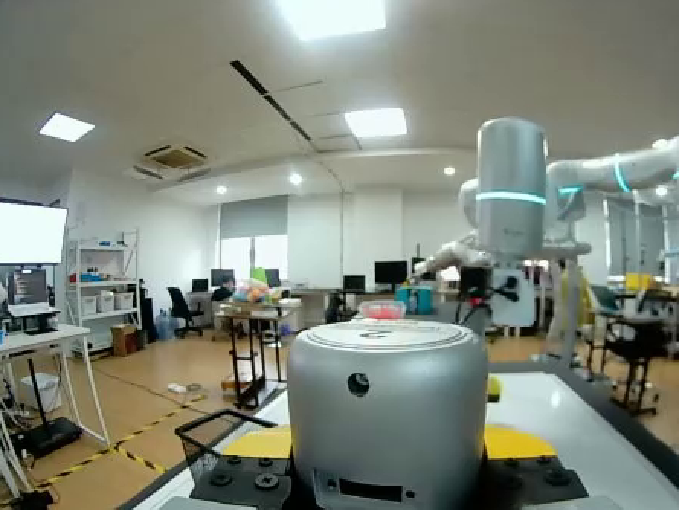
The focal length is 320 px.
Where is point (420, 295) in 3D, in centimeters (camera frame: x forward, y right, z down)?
(195.6, 50.1, 25.0)

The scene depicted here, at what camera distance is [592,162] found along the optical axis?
58.8cm

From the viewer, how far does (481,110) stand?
9.173ft

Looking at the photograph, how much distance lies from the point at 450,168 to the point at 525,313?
4.411 m

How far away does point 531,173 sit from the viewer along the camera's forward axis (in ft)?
1.141

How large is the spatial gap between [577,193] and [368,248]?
437.0cm

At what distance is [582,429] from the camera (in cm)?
33.1

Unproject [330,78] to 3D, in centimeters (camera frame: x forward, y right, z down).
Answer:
(247.2, -13.3, -150.3)

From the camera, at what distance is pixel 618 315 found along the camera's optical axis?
62.50 inches

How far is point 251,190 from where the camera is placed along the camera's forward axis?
205.21 inches

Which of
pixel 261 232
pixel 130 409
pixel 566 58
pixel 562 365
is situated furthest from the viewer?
pixel 261 232

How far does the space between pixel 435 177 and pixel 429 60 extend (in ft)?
9.061

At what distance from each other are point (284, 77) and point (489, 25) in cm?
162.9

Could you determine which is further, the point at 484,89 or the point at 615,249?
the point at 615,249

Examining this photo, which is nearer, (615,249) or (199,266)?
(615,249)

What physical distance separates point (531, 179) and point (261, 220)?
5451mm

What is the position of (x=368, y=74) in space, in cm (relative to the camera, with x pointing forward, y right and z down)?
(238.9, 17.9, -151.2)

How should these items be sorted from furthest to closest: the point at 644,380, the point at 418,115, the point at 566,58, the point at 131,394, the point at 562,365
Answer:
the point at 418,115
the point at 131,394
the point at 566,58
the point at 644,380
the point at 562,365

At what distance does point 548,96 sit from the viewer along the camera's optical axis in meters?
2.255

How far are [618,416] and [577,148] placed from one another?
13.368ft

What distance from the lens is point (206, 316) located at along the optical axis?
5280mm

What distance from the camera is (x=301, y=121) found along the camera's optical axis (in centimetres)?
327.5

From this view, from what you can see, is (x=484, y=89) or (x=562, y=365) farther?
(x=484, y=89)
